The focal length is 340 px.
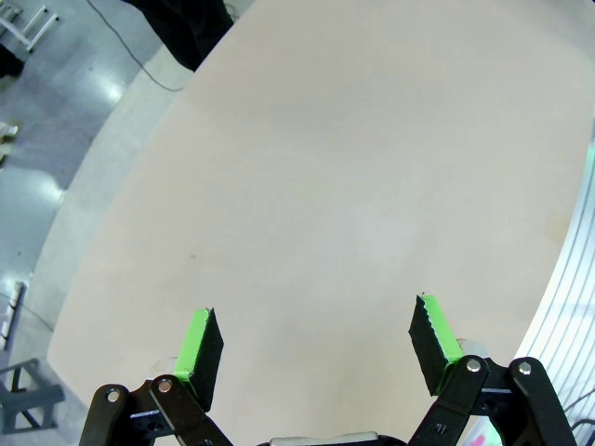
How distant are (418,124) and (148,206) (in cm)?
39.9

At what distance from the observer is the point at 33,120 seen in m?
1.831

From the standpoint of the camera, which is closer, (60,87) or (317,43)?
(317,43)

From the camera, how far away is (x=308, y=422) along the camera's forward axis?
0.376 m

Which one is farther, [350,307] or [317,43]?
[317,43]

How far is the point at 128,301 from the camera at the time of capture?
0.440m

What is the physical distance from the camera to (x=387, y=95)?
43.4 cm

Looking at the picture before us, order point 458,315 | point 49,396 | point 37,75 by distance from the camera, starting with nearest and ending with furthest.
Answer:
point 458,315 < point 49,396 < point 37,75

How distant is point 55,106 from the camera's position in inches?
70.70

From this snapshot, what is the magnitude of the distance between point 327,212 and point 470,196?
0.188 meters

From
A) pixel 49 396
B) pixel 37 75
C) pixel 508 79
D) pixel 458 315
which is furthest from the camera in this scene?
pixel 37 75

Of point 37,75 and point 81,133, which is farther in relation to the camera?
point 37,75

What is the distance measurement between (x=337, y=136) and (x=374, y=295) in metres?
0.210

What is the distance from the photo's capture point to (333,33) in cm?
46.5

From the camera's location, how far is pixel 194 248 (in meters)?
0.438

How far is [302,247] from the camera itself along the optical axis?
416mm

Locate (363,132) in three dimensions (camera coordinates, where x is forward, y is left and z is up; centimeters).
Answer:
(43.0, -8.8, 12.7)

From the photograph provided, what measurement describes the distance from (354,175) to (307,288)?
0.507 feet

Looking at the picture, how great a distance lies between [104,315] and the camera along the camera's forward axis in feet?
1.455

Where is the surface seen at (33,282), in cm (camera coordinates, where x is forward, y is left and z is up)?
(157.4, 159.7, -32.7)

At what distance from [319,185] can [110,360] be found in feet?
1.321

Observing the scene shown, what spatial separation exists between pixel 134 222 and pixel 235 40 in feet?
1.096

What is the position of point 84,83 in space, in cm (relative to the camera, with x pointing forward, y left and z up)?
(177.1, 140.9, 95.8)
